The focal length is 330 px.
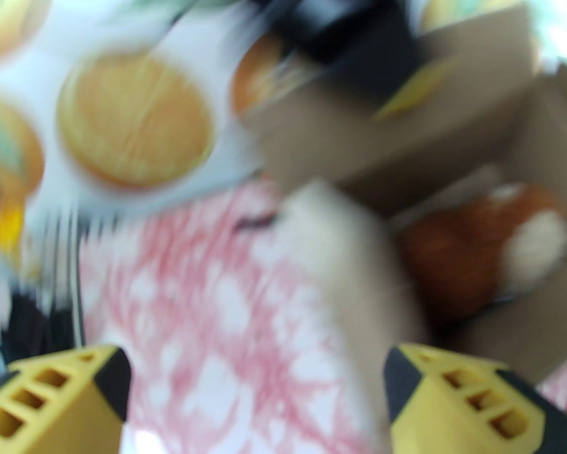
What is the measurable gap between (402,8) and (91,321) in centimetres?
48.3

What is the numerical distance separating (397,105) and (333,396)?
313 millimetres

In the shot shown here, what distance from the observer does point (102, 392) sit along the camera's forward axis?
0.07 meters

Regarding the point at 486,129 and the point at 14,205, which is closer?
the point at 486,129

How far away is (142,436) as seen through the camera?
11.35 inches

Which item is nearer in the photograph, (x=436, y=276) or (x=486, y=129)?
(x=486, y=129)

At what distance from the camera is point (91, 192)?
538mm

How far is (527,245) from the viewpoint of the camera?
0.20 metres

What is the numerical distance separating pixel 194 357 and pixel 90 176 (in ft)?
1.25

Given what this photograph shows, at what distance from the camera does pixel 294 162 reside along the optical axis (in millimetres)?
166

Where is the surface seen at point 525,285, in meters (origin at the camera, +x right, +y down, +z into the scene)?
(0.196, 0.049, 0.201)

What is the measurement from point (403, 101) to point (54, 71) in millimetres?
501

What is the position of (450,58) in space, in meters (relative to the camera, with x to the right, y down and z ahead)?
(0.093, -0.088, 0.141)

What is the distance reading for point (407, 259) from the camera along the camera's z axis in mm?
245

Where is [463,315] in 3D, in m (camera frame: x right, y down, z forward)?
(0.148, 0.073, 0.229)

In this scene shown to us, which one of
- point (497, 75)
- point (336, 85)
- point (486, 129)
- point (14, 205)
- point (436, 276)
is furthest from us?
point (14, 205)

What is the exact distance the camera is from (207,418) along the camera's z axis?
31.1cm

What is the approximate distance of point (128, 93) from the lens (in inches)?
17.87

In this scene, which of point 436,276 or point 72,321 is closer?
point 436,276

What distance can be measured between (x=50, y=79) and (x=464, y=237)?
574 mm

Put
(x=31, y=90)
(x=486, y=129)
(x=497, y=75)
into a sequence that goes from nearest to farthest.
(x=497, y=75) < (x=486, y=129) < (x=31, y=90)

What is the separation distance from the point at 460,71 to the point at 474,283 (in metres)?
0.16

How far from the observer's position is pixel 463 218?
9.13 inches
